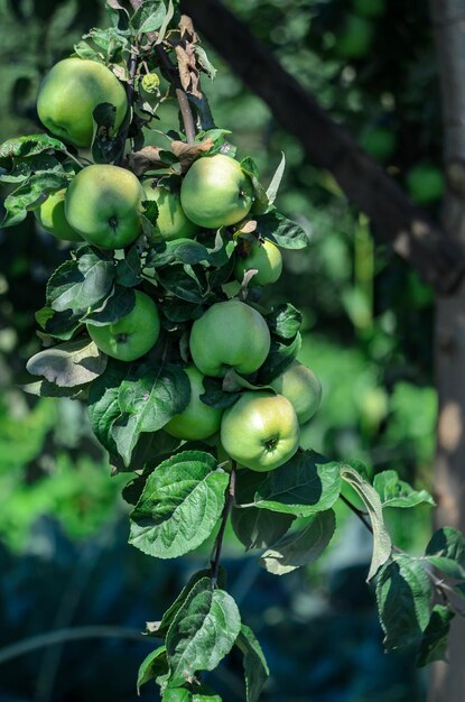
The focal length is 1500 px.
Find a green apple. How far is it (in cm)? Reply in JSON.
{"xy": [78, 99], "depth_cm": 116.0}
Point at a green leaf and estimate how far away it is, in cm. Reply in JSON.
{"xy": [374, 517], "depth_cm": 120.0}
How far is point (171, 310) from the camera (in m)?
1.177
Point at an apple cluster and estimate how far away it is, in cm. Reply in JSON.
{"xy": [180, 219], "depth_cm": 118.7}
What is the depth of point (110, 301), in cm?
115.2
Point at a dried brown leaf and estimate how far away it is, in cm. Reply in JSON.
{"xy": [188, 68], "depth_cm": 122.2}
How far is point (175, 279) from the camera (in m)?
1.163
